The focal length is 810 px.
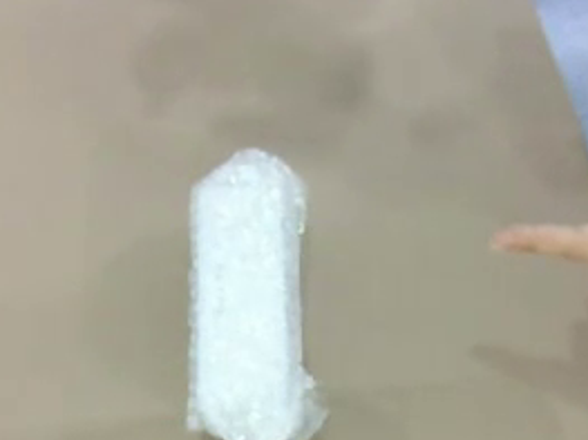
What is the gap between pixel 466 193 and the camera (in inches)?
22.05

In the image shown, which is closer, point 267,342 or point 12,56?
point 267,342

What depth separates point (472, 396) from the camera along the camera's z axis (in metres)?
0.493

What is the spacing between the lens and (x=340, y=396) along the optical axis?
48.9cm

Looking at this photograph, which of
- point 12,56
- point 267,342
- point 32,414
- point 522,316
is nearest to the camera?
point 267,342

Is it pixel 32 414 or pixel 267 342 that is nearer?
pixel 267 342

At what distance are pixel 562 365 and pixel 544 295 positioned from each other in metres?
0.049

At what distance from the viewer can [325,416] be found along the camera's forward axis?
1.580 ft

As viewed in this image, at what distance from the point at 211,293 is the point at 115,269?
4.37 inches

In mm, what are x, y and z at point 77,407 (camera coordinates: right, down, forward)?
(-132, 112, 475)

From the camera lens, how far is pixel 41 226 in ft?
1.735

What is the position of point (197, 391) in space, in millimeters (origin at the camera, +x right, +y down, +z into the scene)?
(-49, 87, 410)

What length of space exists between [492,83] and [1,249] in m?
0.375

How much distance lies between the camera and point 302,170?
1.834ft

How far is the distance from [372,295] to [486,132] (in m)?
0.158

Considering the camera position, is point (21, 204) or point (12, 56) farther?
point (12, 56)

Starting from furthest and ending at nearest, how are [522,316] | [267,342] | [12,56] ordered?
[12,56] > [522,316] > [267,342]

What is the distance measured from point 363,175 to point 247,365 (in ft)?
0.644

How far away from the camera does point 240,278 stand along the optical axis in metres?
0.435

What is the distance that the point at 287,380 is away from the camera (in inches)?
16.09

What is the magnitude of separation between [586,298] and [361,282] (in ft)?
0.512

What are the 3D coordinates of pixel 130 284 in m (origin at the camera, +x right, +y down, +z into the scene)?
(-0.104, 0.040, 0.513)

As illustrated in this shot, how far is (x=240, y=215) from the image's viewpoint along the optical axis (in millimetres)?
453
